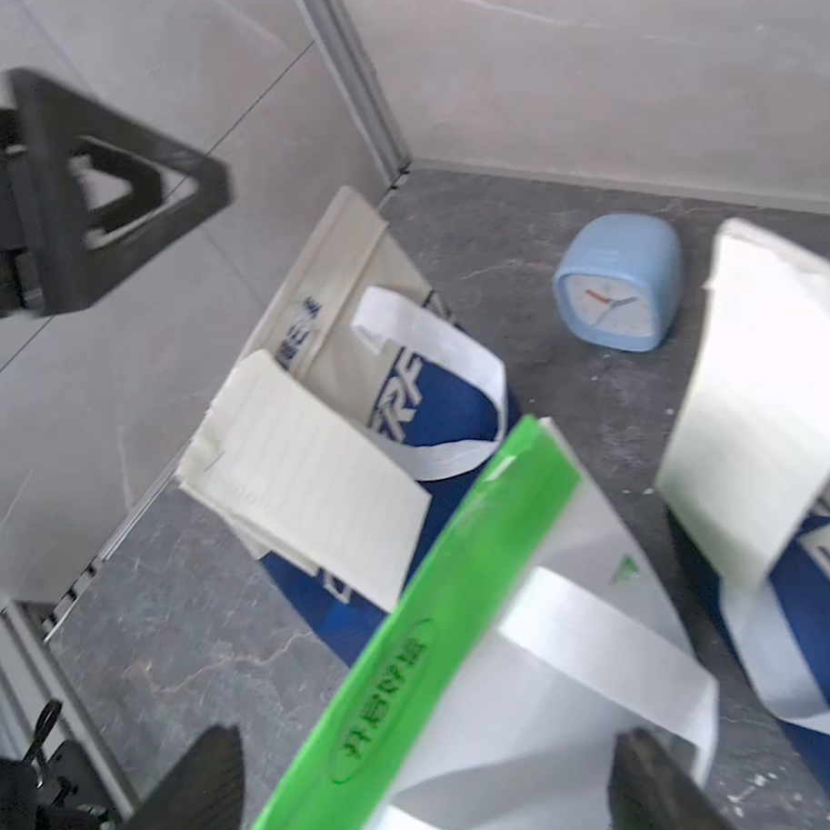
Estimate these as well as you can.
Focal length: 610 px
To pick up the small blue clock @ (620, 276), how wide is it across?
1) 72.0 centimeters
2) 37.3 centimeters
3) 10.0 centimeters
4) 19.3 centimeters

3

How far from the camera would you say the small blue clock @ (620, 276) is?
1) 14.8 centimeters
2) 32.1 centimeters
3) 47.3 centimeters
4) 21.8 centimeters

3

